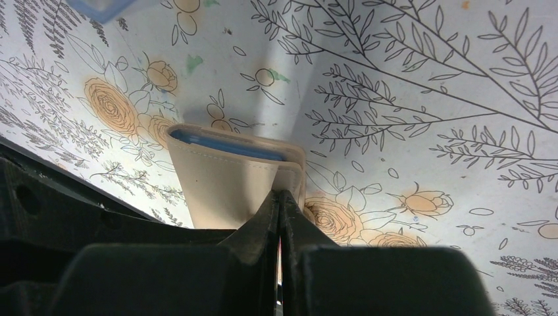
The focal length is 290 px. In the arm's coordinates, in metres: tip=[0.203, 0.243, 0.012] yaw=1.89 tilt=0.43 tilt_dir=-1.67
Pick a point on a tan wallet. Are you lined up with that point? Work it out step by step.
Tan wallet: pixel (229, 180)
Where the gripper would land: (287, 183)
Gap right in the picture ~ -0.027 m
Gap up in the picture ~ 0.006 m
Picture right, in the arm's axes = (cos(yaw), sin(yaw)) = (cos(1.89), sin(1.89)) = (-0.314, 0.949)
Picture up, in the arm's axes = (-sin(yaw), cos(yaw)) = (-0.949, -0.314)
Move = gap right * picture right + gap up * picture up = -0.027 * (-0.314, 0.949) + 0.006 * (-0.949, -0.314) = (0.003, -0.028) m
Target = tip + move = (0.203, 0.243) + (0.003, -0.028) = (0.206, 0.215) m
Length of the move = sqrt(0.003**2 + (-0.028)**2) = 0.028 m
Lined up (within 0.02 m)? 0.028 >= 0.02, so no
